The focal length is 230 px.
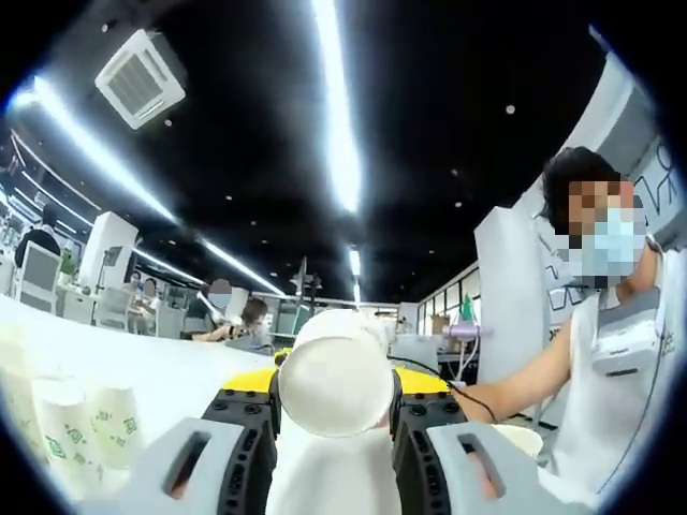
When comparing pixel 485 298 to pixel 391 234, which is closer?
pixel 485 298

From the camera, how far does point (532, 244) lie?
174.3 centimetres

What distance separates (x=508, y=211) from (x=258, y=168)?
317.2 centimetres

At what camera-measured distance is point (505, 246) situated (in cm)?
223.1

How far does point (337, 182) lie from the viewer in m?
2.734

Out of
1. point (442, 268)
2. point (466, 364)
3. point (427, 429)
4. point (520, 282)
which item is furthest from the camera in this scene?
point (442, 268)

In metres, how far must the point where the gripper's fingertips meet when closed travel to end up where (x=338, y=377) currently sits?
0.025

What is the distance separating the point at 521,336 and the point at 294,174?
10.603 ft

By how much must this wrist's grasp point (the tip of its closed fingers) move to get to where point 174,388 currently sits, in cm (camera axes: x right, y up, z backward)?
(-34.3, -20.0, -20.5)

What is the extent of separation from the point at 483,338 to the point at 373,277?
10.641 ft

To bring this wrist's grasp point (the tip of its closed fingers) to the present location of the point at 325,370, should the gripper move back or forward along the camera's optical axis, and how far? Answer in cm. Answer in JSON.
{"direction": "back", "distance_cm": 2.4}

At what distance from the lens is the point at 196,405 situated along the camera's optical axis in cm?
29.9

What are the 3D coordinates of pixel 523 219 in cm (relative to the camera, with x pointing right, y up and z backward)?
(207.5, 56.1, -191.2)

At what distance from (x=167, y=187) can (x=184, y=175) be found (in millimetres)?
534

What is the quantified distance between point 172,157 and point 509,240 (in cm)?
443.1

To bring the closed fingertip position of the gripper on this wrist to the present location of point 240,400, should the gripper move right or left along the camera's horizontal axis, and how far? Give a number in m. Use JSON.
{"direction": "left", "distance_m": 0.035}

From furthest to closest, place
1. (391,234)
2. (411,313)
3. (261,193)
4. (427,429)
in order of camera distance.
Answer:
(411,313) > (391,234) > (261,193) > (427,429)

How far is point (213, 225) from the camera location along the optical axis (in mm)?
3804

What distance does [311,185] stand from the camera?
2792 millimetres

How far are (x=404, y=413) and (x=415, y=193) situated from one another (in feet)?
9.798

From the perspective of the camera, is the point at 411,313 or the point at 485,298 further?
the point at 411,313

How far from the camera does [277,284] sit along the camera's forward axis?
235.41 inches

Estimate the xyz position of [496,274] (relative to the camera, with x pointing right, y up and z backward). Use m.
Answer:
(1.985, -0.067, -2.397)

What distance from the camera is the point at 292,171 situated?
8.453 feet

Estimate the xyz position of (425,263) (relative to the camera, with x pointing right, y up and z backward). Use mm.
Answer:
(1799, 114, -4568)

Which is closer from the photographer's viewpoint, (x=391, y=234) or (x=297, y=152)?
(x=297, y=152)

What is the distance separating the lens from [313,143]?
7.095 feet
